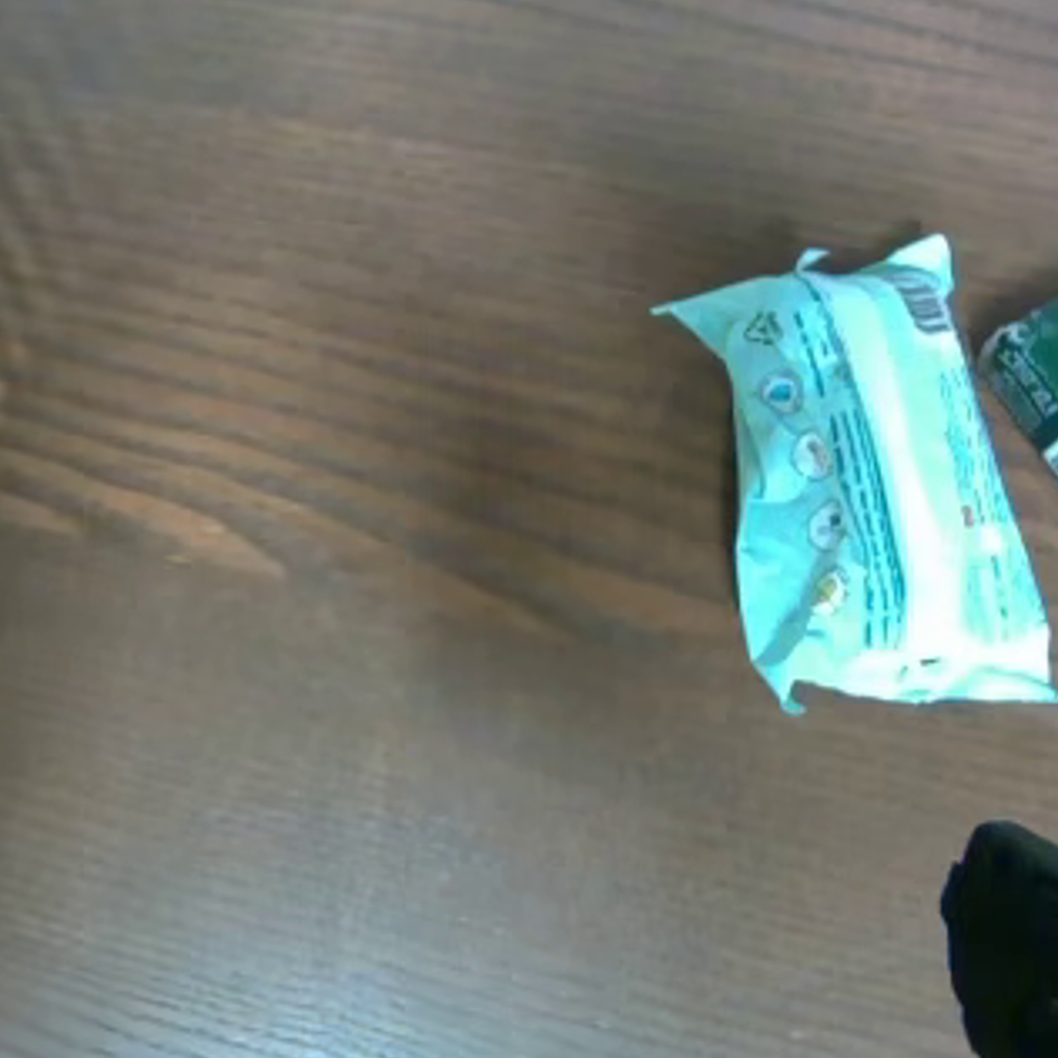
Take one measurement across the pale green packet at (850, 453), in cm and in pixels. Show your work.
Actual span ≈ 11.1 cm
Edge pixels: (800, 261), (915, 702)
Apparent span = √((915 - 800)² + (702 - 261)²) = 456 px
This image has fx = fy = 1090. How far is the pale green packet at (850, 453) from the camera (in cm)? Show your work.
Distance = focal length × actual span / apparent span = 1090 × 11.1 / 456 = 26.5 cm
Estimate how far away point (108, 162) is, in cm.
34.4
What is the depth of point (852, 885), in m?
0.264
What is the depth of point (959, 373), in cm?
26.4
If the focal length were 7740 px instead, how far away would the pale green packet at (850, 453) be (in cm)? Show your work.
Distance = focal length × actual span / apparent span = 7740 × 11.1 / 456 = 188.4 cm
